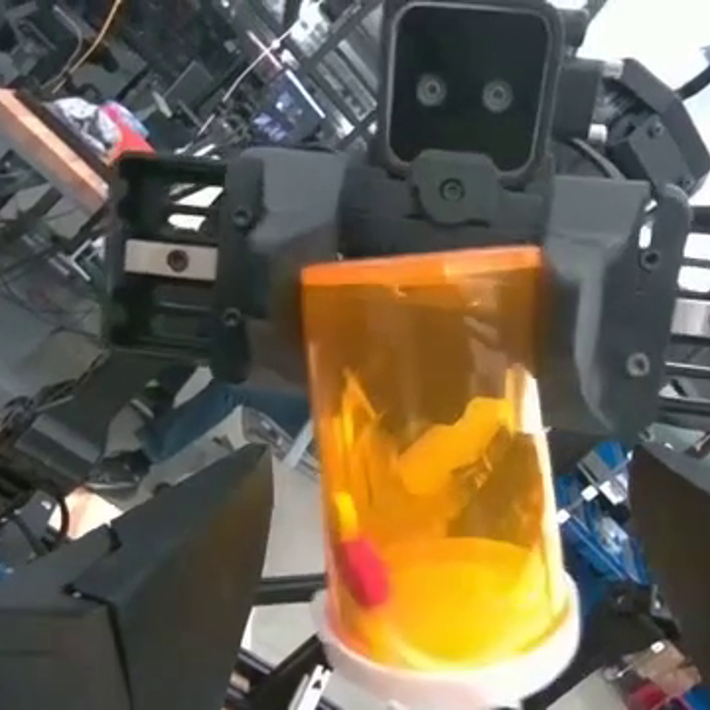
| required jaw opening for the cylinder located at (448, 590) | 3.6 cm. |
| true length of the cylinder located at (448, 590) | 6.2 cm. |
